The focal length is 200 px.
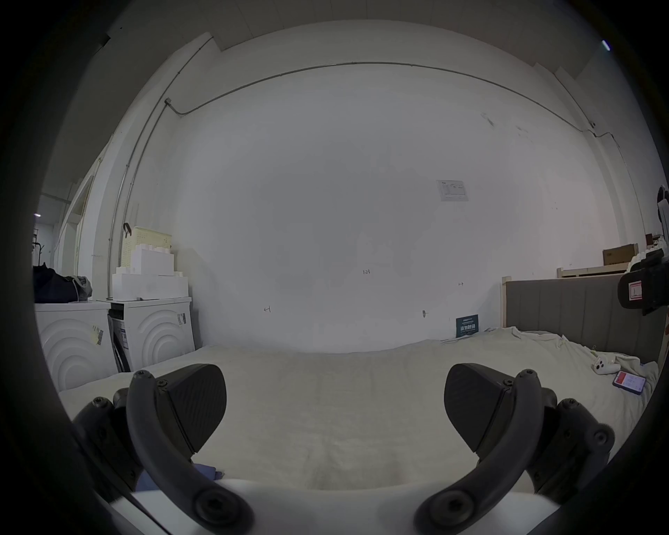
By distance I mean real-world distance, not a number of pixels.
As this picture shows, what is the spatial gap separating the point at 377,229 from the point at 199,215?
4.609ft

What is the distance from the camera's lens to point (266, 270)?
1.244 m

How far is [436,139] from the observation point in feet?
3.919

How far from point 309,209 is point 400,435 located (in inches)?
48.73

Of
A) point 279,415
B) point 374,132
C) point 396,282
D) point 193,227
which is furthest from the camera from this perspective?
point 193,227

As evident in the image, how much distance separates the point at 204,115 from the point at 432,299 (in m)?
2.886

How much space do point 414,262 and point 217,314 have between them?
1.406 meters

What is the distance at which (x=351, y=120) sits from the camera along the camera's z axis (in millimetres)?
1268

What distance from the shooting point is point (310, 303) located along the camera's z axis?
1196 mm

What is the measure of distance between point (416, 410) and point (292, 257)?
3.443 feet

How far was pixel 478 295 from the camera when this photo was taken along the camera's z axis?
108.4cm

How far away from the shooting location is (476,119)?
1176 millimetres

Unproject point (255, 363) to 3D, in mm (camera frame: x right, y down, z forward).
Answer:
(-410, 491, 887)

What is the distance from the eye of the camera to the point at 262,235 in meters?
1.263

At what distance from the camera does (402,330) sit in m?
1.122

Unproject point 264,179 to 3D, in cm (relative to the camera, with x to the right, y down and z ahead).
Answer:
(-51.9, -65.2, 129.6)

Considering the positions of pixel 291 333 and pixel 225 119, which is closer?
pixel 291 333

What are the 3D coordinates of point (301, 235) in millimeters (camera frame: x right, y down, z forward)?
(-216, -209, 1235)

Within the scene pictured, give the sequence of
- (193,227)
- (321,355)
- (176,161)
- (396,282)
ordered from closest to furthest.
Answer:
1. (321,355)
2. (396,282)
3. (193,227)
4. (176,161)

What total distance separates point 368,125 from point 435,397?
1697 mm

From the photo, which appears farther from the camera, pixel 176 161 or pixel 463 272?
pixel 176 161

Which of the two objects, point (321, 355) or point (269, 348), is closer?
point (321, 355)

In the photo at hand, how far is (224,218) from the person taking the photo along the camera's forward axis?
1.311 meters
